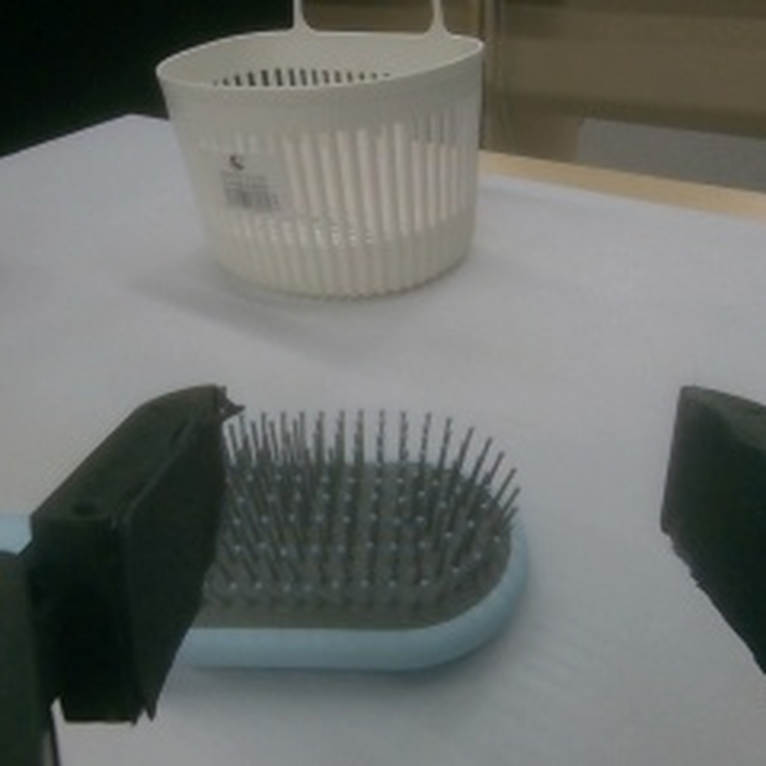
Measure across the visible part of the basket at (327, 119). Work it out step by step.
Real size ≈ 13.7 cm
Edge pixels: (183, 148), (477, 148)
Apparent size = 477 − 183 = 294 px
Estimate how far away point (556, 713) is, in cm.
16.7
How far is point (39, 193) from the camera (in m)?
0.515
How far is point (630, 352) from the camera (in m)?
0.290
